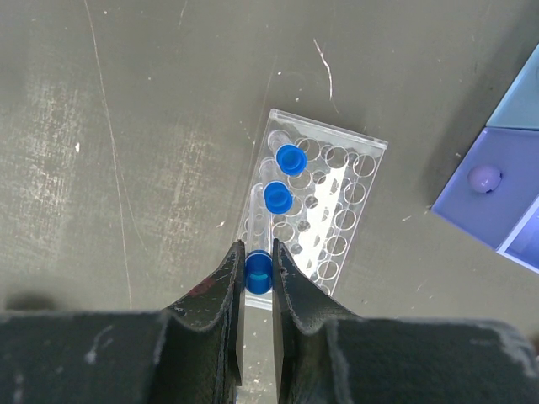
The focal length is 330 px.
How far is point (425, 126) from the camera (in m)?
0.242
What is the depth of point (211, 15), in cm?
21.2
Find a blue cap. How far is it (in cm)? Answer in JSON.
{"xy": [290, 157], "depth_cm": 14.4}
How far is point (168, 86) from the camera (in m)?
0.221
